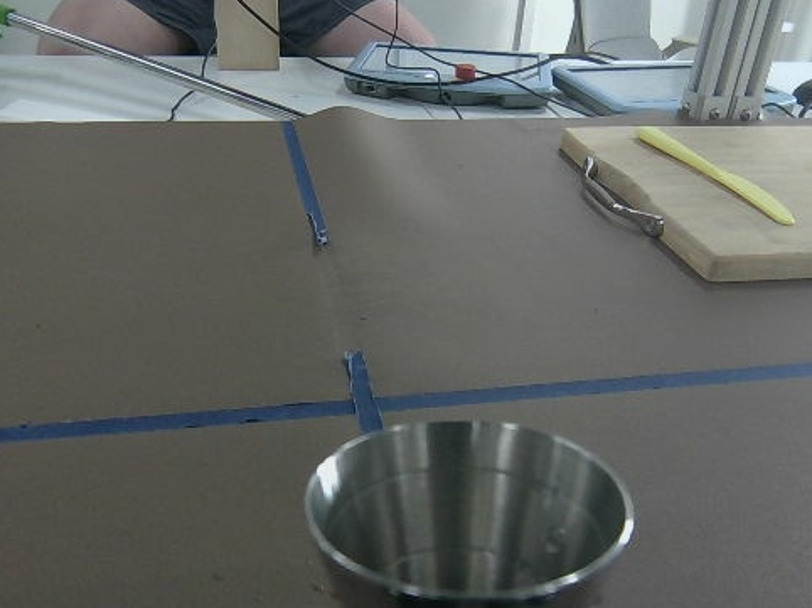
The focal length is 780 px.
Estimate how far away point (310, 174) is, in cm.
56.0
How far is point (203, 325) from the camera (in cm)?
38.3
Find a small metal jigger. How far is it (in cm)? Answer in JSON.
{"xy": [467, 536], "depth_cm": 17.6}
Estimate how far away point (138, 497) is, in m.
0.282
